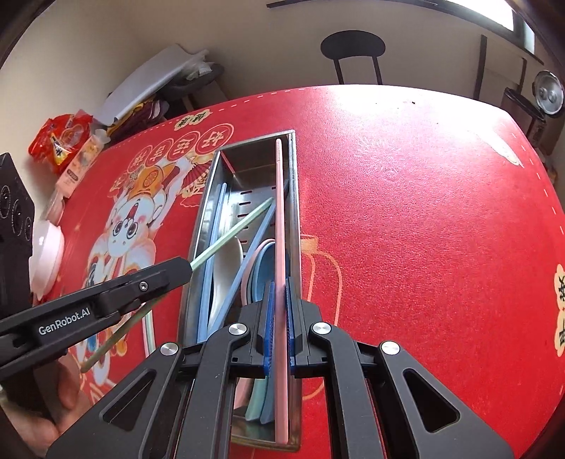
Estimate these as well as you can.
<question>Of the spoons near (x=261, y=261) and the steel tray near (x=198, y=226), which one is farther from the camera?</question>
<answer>The steel tray is the farther one.</answer>
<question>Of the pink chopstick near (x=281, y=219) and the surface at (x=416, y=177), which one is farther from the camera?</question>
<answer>The surface at (x=416, y=177) is the farther one.</answer>
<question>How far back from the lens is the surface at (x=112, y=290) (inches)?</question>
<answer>Roughly 3in from the viewpoint.</answer>
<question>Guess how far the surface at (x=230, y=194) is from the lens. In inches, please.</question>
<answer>About 10in from the camera.</answer>
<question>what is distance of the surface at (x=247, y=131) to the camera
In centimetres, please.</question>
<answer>Maybe 31cm.</answer>
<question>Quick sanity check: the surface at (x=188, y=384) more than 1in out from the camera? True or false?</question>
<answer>True</answer>
